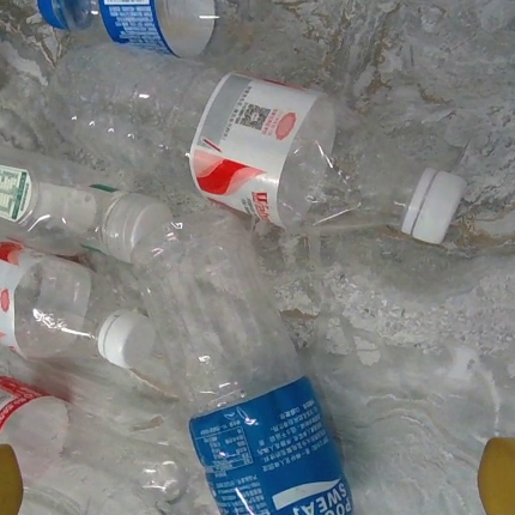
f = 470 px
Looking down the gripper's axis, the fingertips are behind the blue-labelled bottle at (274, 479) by 79mm.
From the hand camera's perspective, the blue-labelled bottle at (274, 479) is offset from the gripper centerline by 90mm down.
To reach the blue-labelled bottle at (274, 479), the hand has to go right.
